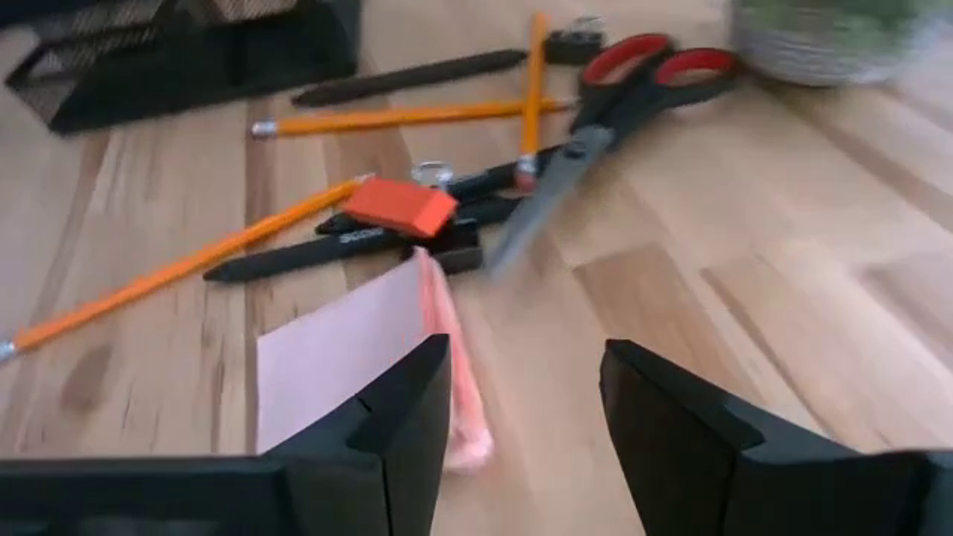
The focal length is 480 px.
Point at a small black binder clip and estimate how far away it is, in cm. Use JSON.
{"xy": [574, 43], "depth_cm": 27.2}
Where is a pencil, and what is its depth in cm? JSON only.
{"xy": [34, 335], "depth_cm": 20.6}
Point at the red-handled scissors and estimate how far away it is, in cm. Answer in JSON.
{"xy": [644, 79], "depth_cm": 23.4}
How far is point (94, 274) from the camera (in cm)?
22.8
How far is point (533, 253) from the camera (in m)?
0.201
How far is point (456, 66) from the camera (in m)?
0.286
